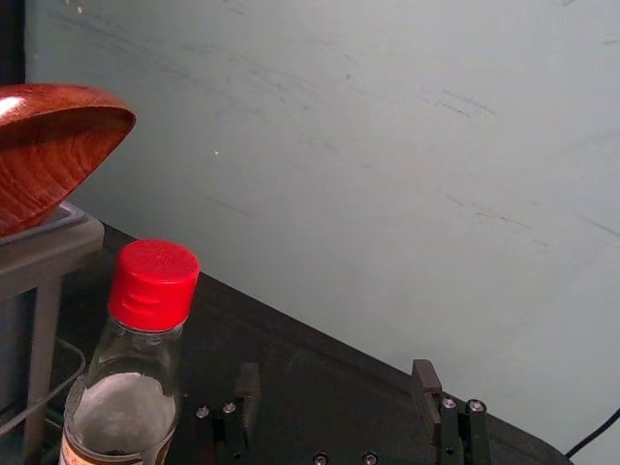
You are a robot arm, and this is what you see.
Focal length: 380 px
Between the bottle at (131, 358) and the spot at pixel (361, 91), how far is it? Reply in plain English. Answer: As the crow flies, the spot at pixel (361, 91) to the bottle at (131, 358) is 54.8 cm.
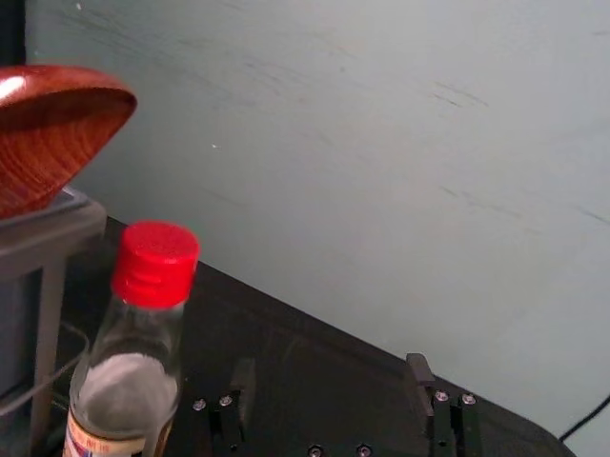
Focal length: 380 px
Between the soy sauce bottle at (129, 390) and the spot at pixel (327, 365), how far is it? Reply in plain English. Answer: As the crow flies, the spot at pixel (327, 365) to the soy sauce bottle at (129, 390) is 22.1 cm.
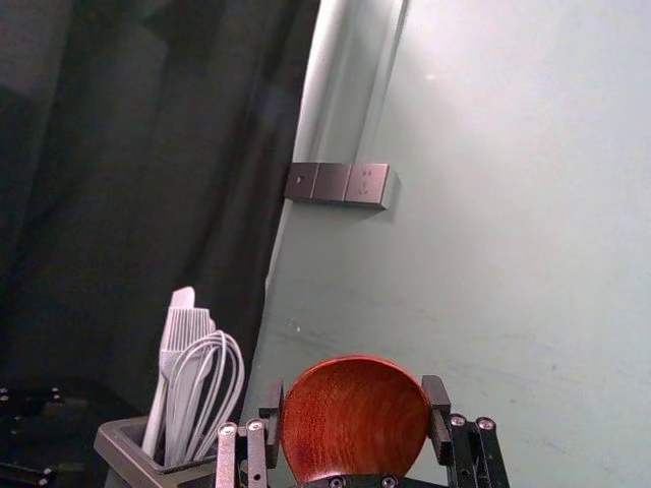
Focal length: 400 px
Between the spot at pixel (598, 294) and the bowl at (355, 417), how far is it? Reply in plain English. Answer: As the crow flies, the bowl at (355, 417) to the spot at pixel (598, 294) is 58.5 cm.
